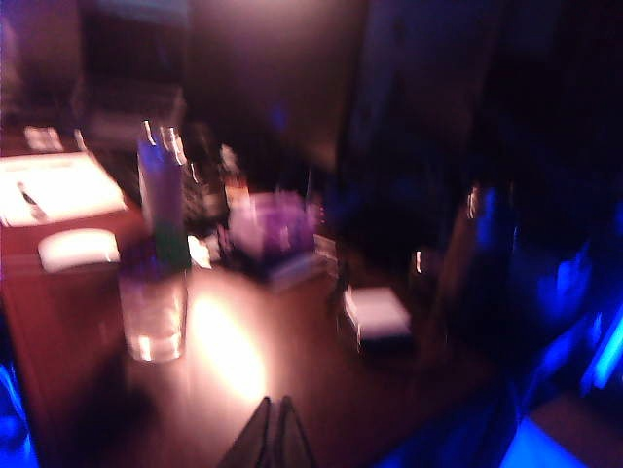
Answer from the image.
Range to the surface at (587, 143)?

Roughly 85.0 cm.

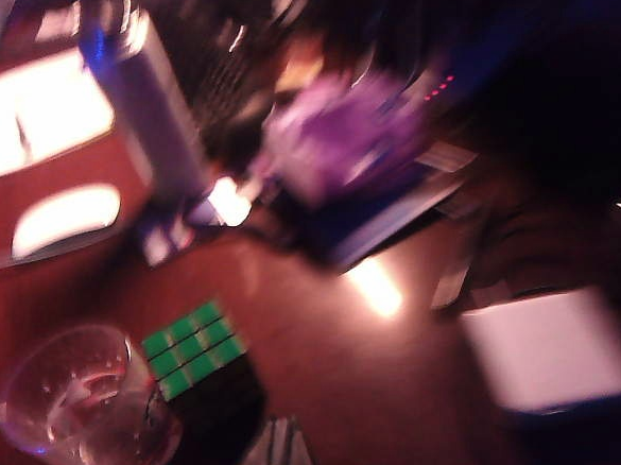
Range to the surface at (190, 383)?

Roughly 29.9 cm.

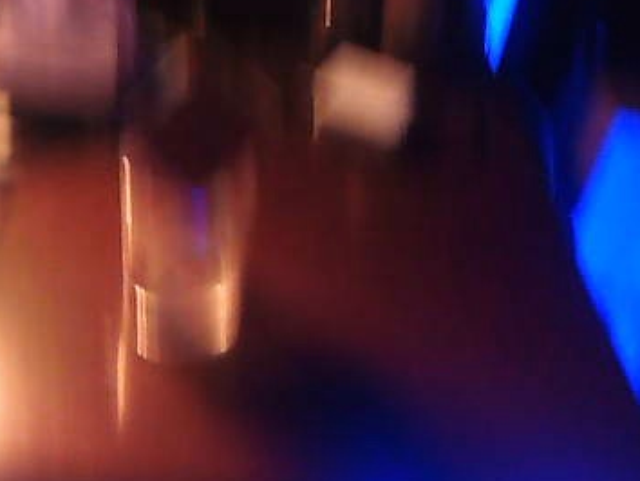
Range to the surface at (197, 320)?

Roughly 50.0 cm.

